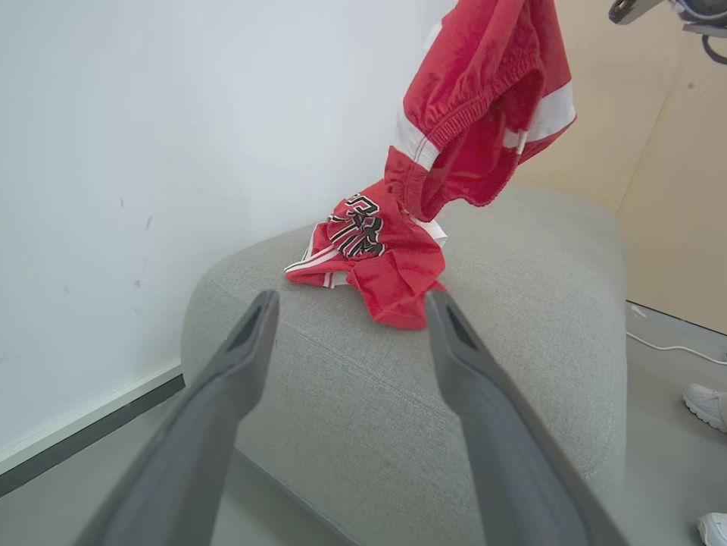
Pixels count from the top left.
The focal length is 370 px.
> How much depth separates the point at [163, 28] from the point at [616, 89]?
Roughly 25.7 inches.
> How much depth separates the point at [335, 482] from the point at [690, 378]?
Roughly 23.7 inches.
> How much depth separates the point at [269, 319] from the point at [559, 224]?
Roughly 26.7 inches.
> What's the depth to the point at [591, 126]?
Roughly 45.6 inches.
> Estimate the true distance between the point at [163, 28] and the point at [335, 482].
Roughly 23.0 inches.
